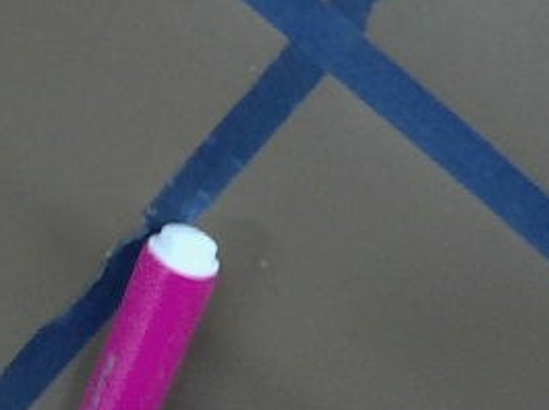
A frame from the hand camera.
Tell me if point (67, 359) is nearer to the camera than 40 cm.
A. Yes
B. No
A
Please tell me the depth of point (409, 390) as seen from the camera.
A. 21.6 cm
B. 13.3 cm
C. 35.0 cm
A
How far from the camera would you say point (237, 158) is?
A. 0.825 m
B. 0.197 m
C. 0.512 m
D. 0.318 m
B
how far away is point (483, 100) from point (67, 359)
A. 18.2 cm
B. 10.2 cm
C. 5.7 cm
B
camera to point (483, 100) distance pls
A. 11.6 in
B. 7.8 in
B
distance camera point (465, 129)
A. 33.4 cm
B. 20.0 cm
B
